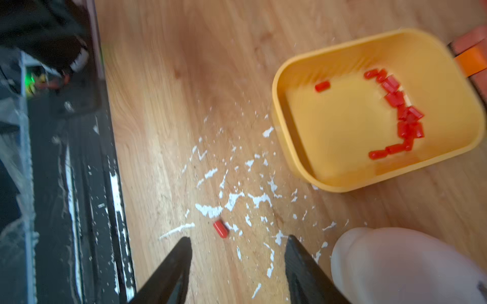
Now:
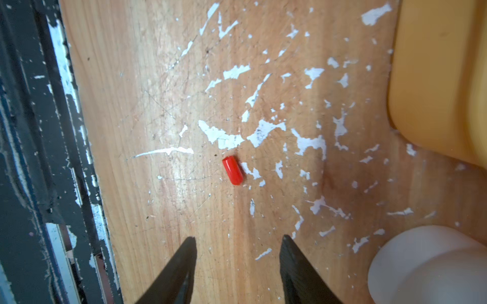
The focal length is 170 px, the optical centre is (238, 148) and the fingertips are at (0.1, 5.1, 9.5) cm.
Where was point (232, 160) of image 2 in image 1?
[219, 223]
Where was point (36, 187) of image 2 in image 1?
[86, 286]
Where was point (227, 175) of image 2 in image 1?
[218, 234]
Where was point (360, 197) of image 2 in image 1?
[302, 224]
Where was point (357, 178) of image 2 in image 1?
[294, 212]
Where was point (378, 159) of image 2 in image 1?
[301, 197]
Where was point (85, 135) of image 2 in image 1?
[126, 234]
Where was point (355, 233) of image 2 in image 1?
[310, 250]
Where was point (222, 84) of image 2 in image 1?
[205, 181]
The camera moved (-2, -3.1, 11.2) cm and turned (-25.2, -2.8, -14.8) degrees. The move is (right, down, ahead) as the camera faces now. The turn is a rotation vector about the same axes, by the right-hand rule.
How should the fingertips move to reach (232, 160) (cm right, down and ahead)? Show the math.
In image 1: (219, 223)
Lens distortion: small, but non-square pixels can throw off triangulation
Estimated depth ≈ 13.9 cm
Right of the camera = (x - centre x) × depth / focal length = (232 - 238) × 13.9 / 170 = -0.5 cm
Down from the camera = (y - centre y) × depth / focal length = (160 - 148) × 13.9 / 170 = 1.0 cm
From the fingertips = (right, down, depth) - fingertips = (-0.5, 1.0, 13.9) - (0.1, 5.1, 9.5) = (-0.6, -4.1, 4.4) cm
Between the fingers? no
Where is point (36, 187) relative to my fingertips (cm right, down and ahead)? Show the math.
In image 1: (86, 286)
Lens distortion: small
With the camera's turn undone = (86, 286) rotated by (25.2, 2.8, 14.8) degrees = (108, 157)
Disparity in x = 108 - 36 = 72 px
Pixels from centre = 108 - 238 = -130 px
Depth = (focal length × move right - pixels from centre × move ahead) / disparity = (170 × (-2) - (-130) × 11.2) / 72 = (-340 - (-1456)) / 72 = 1116 / 72 = 15.5 cm
Right of the camera ≈ -18.4 cm
Down from the camera ≈ 3.4 cm
From the fingertips = (right, down, depth) - fingertips = (-18.4, 3.4, 15.5) - (0.1, 5.1, 9.5) = (-18.5, -1.7, 6.0) cm
Between the fingers? no
